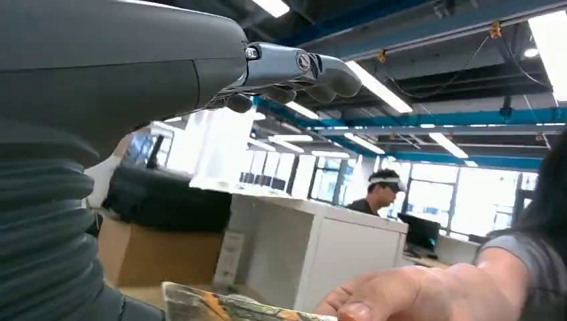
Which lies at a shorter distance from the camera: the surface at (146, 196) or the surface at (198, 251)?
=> The surface at (146, 196).
